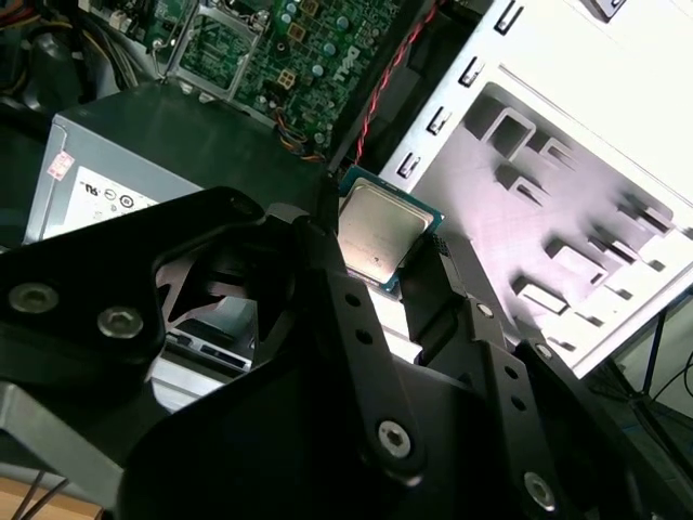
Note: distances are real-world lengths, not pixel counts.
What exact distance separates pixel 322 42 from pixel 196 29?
0.289ft

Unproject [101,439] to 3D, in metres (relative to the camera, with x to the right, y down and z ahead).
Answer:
(-0.035, 0.026, 0.060)

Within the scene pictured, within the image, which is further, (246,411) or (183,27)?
(183,27)

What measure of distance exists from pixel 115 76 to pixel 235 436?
1.049 feet

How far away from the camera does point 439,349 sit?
0.395 feet

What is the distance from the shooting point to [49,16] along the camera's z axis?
0.276m

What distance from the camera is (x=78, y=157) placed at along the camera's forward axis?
20.1 centimetres

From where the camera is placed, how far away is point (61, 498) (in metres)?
0.538

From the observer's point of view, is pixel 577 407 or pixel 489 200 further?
pixel 489 200

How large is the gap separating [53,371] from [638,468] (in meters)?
0.110

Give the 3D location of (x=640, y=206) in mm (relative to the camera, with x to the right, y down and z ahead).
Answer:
(250, -43, 359)

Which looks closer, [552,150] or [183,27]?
[183,27]

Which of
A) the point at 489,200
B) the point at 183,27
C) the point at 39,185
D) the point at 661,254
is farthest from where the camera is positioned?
the point at 661,254

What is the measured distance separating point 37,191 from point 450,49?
206 mm

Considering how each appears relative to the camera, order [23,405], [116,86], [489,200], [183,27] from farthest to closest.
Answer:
[489,200], [116,86], [183,27], [23,405]

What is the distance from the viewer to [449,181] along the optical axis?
0.365m

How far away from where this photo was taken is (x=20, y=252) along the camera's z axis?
70mm

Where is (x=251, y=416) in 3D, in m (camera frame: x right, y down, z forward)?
(-0.014, 0.024, 0.065)

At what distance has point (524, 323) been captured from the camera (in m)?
0.437

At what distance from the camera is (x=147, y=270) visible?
0.079m

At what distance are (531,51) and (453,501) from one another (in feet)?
1.115

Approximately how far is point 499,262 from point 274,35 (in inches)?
10.77

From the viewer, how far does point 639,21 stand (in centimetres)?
30.6
